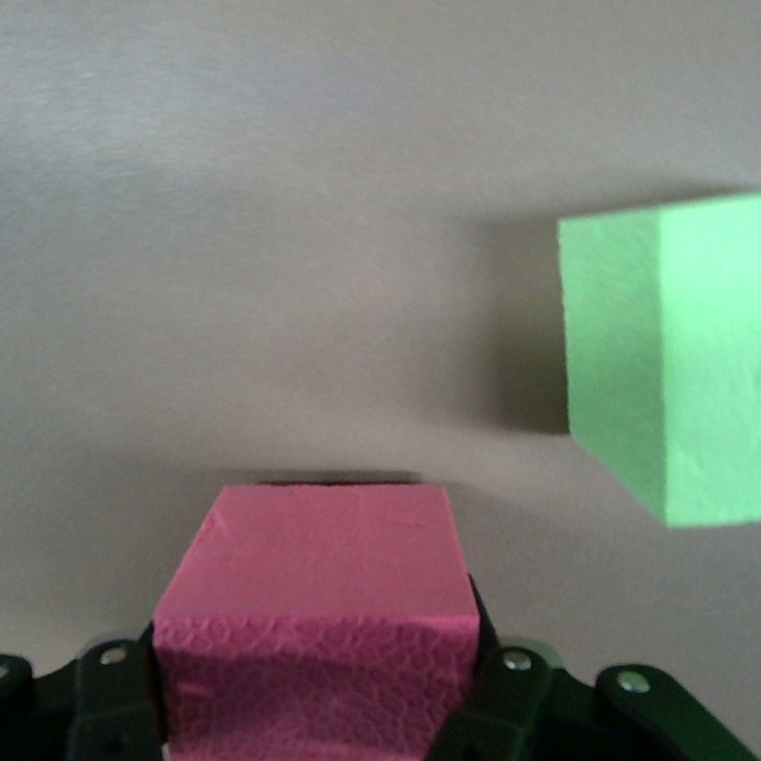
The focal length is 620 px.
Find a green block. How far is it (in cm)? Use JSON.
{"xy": [718, 316], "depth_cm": 10.6}
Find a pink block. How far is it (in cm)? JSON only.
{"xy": [317, 614], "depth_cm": 11.0}
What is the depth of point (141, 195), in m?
0.16
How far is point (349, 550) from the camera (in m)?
0.13
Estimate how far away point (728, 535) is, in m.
0.18
